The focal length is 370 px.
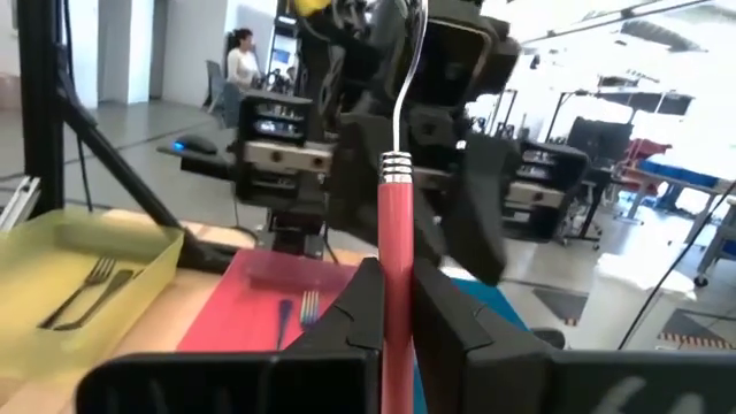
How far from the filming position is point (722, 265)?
3996mm

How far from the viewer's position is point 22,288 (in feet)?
1.511

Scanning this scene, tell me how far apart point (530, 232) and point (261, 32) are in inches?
220.37

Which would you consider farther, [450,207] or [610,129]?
[610,129]

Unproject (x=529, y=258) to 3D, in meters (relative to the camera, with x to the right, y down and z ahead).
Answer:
(1.571, 0.472, 3.538)

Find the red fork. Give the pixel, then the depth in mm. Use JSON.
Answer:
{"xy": [397, 263], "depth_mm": 96}

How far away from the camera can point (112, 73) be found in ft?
15.902

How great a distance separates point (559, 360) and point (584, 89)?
5.539m

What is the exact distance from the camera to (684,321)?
2.820 m

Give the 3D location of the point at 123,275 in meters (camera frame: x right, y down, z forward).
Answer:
(-0.345, 0.095, 0.526)

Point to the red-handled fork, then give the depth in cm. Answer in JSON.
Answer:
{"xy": [395, 217], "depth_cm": 9.8}

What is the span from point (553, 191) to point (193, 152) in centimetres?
101.4

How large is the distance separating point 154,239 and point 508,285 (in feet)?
8.998

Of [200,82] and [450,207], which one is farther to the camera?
[200,82]

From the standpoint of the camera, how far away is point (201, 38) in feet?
17.150

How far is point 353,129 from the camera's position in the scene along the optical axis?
162 millimetres

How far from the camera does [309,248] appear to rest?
630mm

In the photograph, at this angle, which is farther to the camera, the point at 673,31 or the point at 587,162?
the point at 673,31

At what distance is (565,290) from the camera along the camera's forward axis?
297.7 cm
